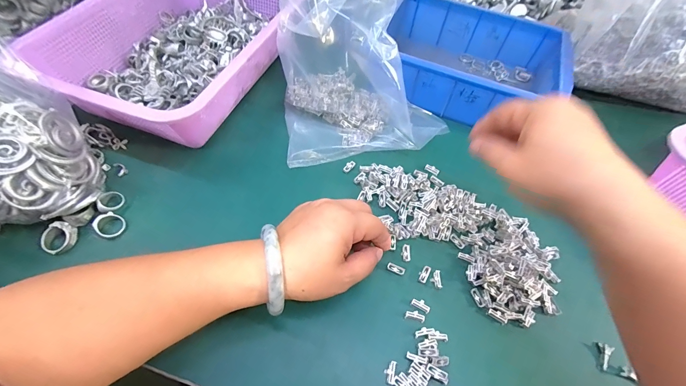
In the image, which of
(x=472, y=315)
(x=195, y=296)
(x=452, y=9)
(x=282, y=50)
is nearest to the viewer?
(x=195, y=296)

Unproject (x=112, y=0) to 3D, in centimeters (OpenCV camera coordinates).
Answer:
(-29.0, -24.2, 38.6)

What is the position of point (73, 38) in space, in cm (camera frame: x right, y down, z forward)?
(-30.7, -17.6, 34.9)

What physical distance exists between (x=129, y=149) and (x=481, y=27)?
0.503m

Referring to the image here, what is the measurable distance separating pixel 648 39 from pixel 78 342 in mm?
670

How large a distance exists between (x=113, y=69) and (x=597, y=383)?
61.5 cm

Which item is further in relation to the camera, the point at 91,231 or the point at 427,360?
the point at 91,231

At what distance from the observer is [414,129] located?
38.4cm

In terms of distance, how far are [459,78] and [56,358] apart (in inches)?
17.06

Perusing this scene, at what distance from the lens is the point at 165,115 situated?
27.3 centimetres

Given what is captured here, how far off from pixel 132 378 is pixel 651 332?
0.918 metres

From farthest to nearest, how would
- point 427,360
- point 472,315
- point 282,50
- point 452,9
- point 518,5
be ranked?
1. point 518,5
2. point 452,9
3. point 282,50
4. point 472,315
5. point 427,360

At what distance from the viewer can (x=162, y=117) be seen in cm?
27.2

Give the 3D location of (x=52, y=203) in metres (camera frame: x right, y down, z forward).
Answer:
(-0.259, 0.009, 0.274)

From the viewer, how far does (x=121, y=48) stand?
400 mm

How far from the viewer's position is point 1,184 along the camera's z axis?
24.8 cm

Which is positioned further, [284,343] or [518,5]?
[518,5]

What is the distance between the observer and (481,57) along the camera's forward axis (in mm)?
482

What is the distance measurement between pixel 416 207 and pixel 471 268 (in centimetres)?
8.0

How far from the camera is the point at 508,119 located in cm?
22.0

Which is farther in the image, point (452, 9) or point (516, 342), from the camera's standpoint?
point (452, 9)

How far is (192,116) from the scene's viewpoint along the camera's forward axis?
29.0 cm

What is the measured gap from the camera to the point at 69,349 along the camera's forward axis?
0.188 m
